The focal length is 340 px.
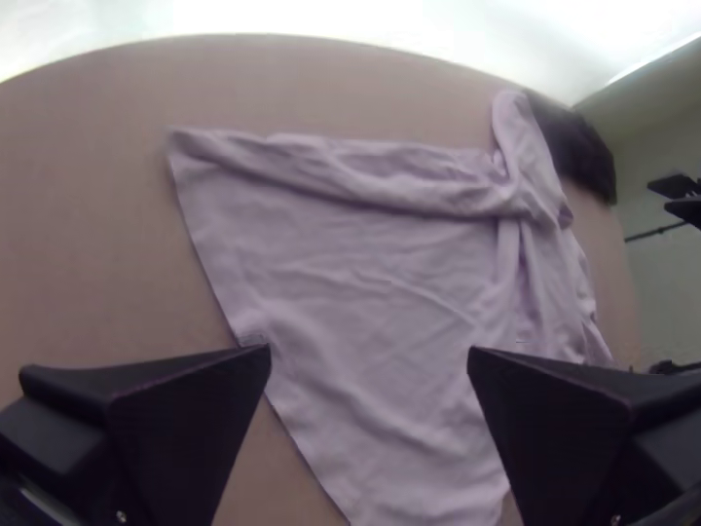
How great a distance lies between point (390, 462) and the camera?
0.278 meters

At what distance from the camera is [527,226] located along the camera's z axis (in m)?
0.415

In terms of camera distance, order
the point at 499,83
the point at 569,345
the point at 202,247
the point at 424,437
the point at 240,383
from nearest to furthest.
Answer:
the point at 240,383 < the point at 202,247 < the point at 424,437 < the point at 569,345 < the point at 499,83

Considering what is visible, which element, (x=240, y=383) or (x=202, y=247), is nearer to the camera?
(x=240, y=383)

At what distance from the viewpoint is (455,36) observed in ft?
1.755

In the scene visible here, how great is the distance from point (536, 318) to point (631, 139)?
5.766 feet

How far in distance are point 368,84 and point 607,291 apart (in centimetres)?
60.4

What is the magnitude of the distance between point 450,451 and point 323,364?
6.89 inches

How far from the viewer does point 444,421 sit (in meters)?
0.312

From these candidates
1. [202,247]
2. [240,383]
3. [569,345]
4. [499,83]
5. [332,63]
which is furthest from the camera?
[499,83]

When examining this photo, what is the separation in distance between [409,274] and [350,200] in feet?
0.307

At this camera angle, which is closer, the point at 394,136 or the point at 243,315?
the point at 243,315

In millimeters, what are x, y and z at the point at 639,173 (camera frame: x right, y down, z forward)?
(1588, -510, 1299)

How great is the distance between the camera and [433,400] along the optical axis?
1.026ft

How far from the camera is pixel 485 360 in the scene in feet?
0.287

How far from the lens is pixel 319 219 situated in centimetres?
30.6

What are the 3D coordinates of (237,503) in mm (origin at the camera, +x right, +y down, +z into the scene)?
(-97, 196, 213)

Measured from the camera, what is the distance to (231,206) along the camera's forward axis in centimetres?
27.2

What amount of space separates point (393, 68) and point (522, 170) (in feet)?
0.761

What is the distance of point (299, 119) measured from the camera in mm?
320

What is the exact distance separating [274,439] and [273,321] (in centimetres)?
9.9

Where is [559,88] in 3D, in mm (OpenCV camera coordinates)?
(633, -545, 784)
